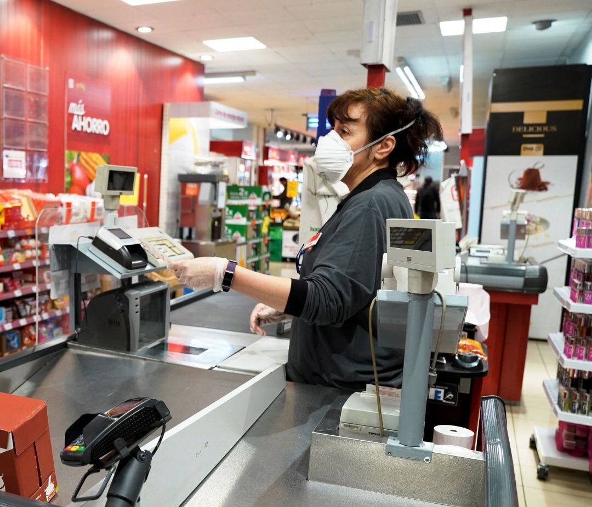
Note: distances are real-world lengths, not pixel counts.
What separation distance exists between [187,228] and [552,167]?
5292 millimetres

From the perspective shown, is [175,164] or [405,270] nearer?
[405,270]

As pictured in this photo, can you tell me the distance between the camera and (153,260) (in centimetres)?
236

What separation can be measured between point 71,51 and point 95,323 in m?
5.27

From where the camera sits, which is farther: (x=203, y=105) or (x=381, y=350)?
(x=203, y=105)

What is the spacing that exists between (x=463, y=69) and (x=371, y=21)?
13.3ft

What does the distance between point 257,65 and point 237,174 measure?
103 inches

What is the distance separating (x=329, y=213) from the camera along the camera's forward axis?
2906 mm

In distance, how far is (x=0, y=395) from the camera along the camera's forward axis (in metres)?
1.17

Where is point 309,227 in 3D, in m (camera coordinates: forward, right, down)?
(3.04, 0.08, -0.15)

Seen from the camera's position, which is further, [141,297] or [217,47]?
[217,47]

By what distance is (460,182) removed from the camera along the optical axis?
257 inches

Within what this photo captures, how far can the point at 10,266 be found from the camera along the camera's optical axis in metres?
4.57

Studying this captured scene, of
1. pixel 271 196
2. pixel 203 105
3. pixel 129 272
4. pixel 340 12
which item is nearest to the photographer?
pixel 129 272

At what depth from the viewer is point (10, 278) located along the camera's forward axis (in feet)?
15.5

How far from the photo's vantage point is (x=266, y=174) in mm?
14953

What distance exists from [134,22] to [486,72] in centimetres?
617

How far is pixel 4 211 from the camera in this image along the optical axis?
4500 millimetres

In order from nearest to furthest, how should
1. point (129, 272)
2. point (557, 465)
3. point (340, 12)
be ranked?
point (129, 272) < point (557, 465) < point (340, 12)

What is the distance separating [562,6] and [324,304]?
20.5ft

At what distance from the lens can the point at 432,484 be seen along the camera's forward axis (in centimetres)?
122

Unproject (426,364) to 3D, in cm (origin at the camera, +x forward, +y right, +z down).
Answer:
(117, 30, 25)

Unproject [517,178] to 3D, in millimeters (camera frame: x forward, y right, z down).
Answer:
(6938, 2982, -1006)
